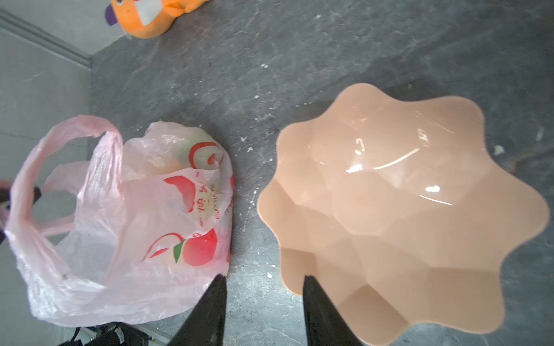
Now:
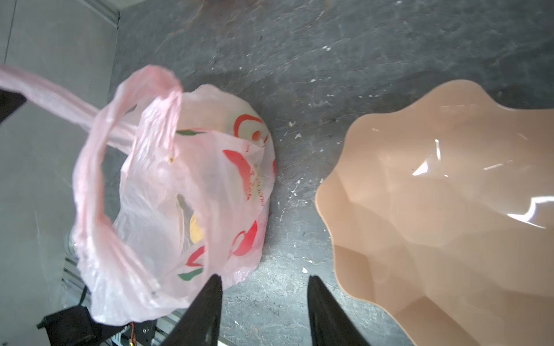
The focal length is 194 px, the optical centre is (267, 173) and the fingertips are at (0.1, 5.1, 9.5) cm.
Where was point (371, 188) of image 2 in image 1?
[313, 189]
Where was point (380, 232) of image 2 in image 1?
[326, 229]
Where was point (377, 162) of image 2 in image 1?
[313, 164]
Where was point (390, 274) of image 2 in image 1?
[335, 268]
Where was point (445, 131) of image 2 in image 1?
[362, 129]
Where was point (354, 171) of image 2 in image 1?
[294, 177]
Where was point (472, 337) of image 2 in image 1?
[402, 316]
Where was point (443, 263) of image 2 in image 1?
[383, 250]
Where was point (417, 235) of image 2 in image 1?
[359, 227]
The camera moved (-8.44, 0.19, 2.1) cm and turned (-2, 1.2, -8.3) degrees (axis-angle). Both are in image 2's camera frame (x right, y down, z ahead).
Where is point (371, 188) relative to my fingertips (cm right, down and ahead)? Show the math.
In image 1: (313, 189)
Lens distortion: small
Corrected for the turn = (313, 189) rotated by (2, -1.2, 8.3) degrees = (306, 188)
Disparity in x = 306 - 371 = -65 px
Pixels from centre = 306 - 267 = 39 px
Depth = (focal length * move right - pixels from centre * move ahead) / disparity = (194 * (-8.44) - 39 * 2.1) / (-65) = (-1637.36 - 81.9) / (-65) = -1719.26 / (-65) = 26.5 cm
Right of the camera = (x - centre x) * depth / focal length = (371 - 267) * 26.5 / 194 = 14.2 cm
Down from the camera = (y - centre y) * depth / focal length = (188 - 173) * 26.5 / 194 = 2.0 cm
Offset = (right, down, depth) - fingertips = (14.2, 2.0, 26.5) - (0.1, 5.1, 9.5) = (14.1, -3.1, 17.0) cm
Would the fingertips close on that exact spot? no
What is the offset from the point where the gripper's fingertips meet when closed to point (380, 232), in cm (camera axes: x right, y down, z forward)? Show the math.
In image 1: (326, 229)
Lens distortion: small
Corrected for the turn = (326, 229) rotated by (2, -1.2, 8.3) degrees = (313, 229)
Disparity in x = 313 - 380 = -67 px
Pixels from centre = 313 - 267 = 46 px
Depth = (focal length * move right - pixels from centre * move ahead) / disparity = (194 * (-8.44) - 46 * 2.1) / (-67) = (-1637.36 - 96.6) / (-67) = -1733.96 / (-67) = 25.9 cm
Right of the camera ≈ 15.0 cm
Down from the camera ≈ 7.5 cm
Offset = (right, down, depth) - fingertips = (15.0, 7.5, 25.9) - (0.1, 5.1, 9.5) = (14.9, 2.4, 16.4) cm
Would the fingertips close on that exact spot? no
